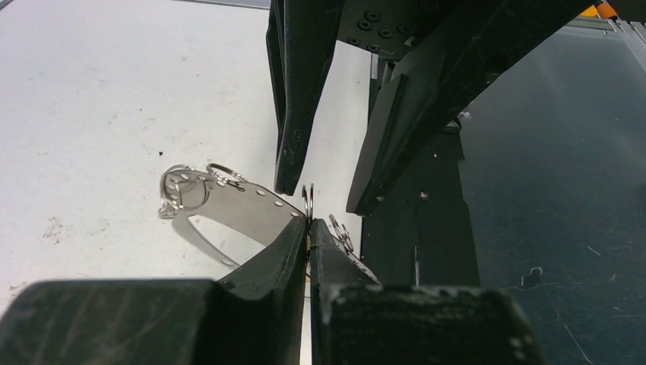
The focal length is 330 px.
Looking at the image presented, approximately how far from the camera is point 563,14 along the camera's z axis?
3.50 inches

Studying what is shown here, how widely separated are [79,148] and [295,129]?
1.489 ft

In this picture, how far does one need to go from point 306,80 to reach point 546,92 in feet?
2.00

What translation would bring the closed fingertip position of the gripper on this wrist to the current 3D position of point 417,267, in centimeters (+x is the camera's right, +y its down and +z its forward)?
(11.2, 7.3, 21.7)

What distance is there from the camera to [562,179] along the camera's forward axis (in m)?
0.45

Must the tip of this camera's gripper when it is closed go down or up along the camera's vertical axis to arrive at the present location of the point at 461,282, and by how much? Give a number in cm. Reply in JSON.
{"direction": "down", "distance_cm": 8.8}

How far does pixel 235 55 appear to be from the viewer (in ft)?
1.88

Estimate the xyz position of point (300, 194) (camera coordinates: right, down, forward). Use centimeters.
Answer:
(-2.6, 1.0, 41.8)

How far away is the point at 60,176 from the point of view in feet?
1.37

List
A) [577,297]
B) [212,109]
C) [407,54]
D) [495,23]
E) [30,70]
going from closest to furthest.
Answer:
1. [495,23]
2. [407,54]
3. [577,297]
4. [212,109]
5. [30,70]

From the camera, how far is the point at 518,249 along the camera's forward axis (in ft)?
1.27

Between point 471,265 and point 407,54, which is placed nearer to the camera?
point 407,54

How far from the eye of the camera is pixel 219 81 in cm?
53.2

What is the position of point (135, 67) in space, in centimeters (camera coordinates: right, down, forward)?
(-30.8, -19.9, 54.4)

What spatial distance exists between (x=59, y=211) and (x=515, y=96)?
0.68 metres

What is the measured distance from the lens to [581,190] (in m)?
0.44

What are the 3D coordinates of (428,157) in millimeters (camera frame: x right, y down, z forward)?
(150, -41, 459)

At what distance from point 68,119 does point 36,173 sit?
0.10 meters

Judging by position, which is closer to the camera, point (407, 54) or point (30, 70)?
point (407, 54)

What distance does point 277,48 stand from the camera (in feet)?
0.48

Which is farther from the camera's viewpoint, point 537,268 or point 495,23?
point 537,268

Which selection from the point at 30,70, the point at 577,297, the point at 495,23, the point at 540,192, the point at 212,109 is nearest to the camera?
the point at 495,23

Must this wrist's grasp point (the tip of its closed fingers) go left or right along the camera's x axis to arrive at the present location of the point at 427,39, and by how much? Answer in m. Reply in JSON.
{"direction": "right", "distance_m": 0.046}

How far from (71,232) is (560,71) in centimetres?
80.1

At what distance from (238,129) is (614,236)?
50.8 centimetres

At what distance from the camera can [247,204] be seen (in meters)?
0.16

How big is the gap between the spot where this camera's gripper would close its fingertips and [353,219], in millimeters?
257
